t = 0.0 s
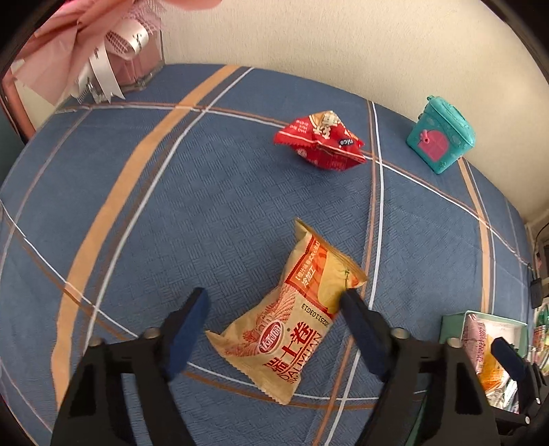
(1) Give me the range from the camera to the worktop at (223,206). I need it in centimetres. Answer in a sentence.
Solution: It's 15.5 cm away.
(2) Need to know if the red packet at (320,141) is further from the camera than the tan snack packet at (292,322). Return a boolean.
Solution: true
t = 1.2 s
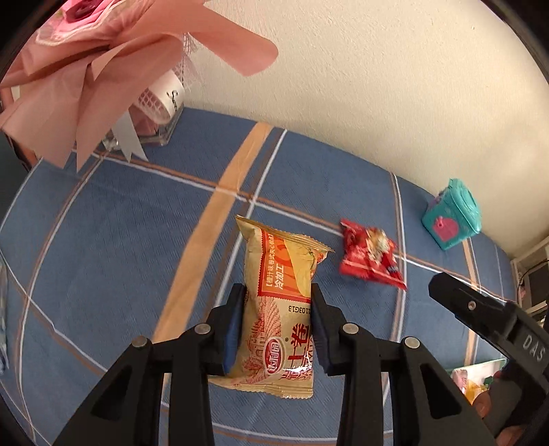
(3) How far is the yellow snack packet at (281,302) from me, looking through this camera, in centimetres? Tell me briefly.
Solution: Maybe 9.2 cm.
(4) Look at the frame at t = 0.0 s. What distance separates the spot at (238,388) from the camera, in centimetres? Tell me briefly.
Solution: 11.0 cm from the camera.
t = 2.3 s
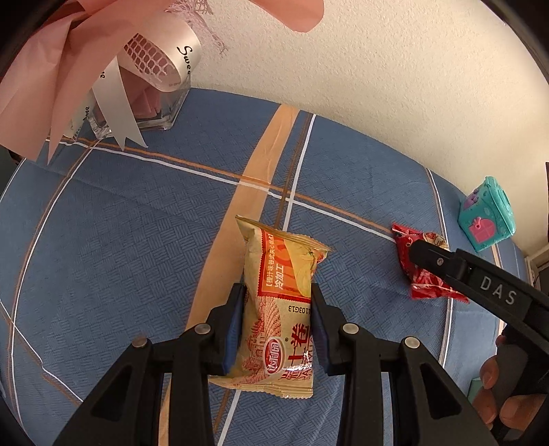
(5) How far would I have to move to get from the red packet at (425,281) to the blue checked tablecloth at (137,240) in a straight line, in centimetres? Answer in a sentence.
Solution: I'd say 21.2 cm.
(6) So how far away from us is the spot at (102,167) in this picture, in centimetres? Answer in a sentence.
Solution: Its depth is about 15.0 cm.
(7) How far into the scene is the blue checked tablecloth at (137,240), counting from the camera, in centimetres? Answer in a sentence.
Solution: It's roughly 13.2 cm from the lens.
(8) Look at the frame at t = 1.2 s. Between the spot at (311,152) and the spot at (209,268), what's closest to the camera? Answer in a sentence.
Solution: That would be the spot at (209,268).
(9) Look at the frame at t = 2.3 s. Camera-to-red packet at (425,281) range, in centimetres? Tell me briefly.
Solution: About 12.1 cm from the camera.
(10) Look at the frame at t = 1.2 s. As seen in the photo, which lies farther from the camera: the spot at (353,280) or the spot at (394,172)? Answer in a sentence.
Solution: The spot at (394,172) is the farther one.
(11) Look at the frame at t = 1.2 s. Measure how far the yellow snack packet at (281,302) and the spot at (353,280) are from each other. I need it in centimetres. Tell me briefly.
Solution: Roughly 13.8 cm in a straight line.
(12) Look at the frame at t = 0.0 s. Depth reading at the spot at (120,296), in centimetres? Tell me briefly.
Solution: About 11.9 cm.
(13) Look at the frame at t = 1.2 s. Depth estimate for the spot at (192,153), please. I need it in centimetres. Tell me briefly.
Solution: Somewhere near 23.8 cm.
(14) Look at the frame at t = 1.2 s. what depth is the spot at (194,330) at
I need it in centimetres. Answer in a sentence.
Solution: I'd say 7.3 cm.
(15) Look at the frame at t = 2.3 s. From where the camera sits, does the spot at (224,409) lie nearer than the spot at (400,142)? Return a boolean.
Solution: true
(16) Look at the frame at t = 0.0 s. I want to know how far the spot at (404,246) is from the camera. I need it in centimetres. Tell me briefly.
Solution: Roughly 16.2 cm.
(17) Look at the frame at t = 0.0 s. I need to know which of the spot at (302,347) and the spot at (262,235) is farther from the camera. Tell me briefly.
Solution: the spot at (262,235)
